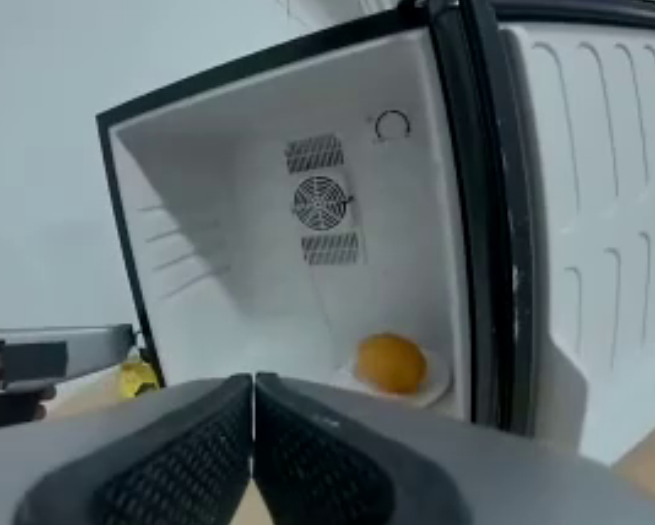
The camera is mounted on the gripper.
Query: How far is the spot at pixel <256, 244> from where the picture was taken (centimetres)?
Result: Close to 58.0 centimetres.
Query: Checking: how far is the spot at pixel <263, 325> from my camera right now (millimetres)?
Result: The camera is 627 millimetres from the spot at pixel <263, 325>.
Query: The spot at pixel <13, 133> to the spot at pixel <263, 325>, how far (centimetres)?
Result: The distance is about 57.0 centimetres.
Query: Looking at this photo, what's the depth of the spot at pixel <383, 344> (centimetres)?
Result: That's 47.8 centimetres.
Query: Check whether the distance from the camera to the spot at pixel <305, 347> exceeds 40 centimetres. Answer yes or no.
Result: yes
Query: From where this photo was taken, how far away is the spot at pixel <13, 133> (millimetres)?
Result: 486 millimetres from the camera.
